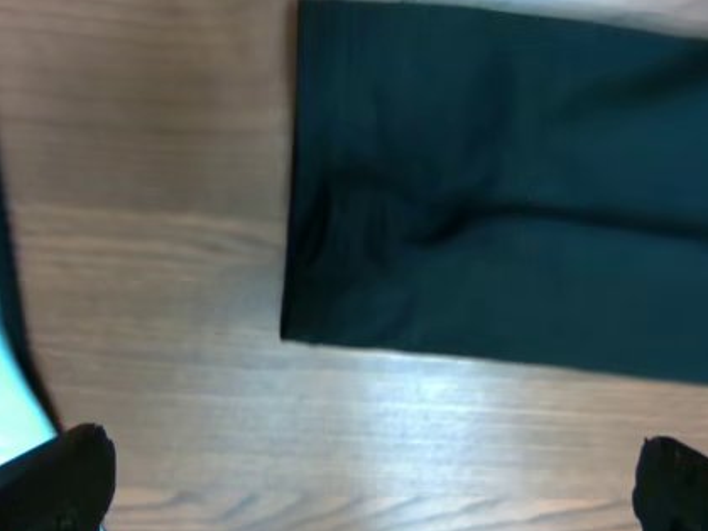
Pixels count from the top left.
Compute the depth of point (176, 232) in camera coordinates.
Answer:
25.2 centimeters
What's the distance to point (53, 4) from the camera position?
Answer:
21.6 centimeters
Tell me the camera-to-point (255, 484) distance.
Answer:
30.9 centimeters
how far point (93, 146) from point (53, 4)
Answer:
5.5 centimeters
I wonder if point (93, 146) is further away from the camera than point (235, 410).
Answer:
no
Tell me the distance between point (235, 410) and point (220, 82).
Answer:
16.3 centimeters
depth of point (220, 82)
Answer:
22.7 centimeters
